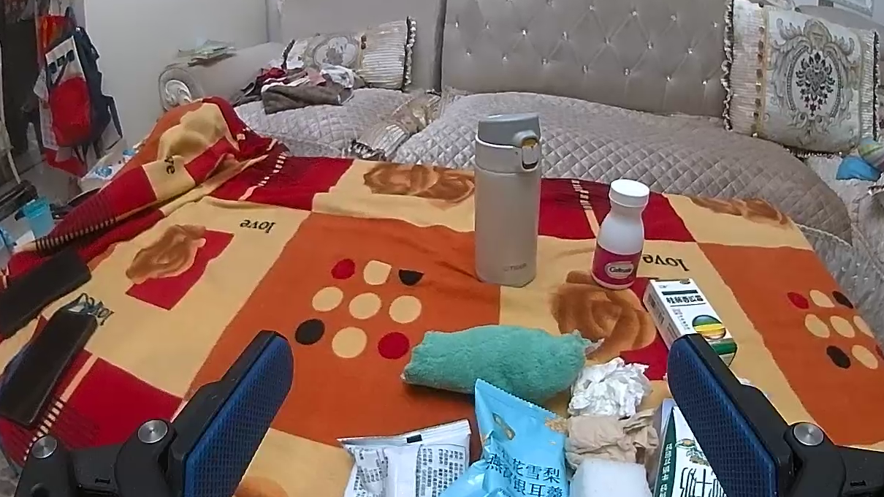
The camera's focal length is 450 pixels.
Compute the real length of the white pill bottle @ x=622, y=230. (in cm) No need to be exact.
About 11 cm
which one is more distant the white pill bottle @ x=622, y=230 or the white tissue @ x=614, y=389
The white pill bottle
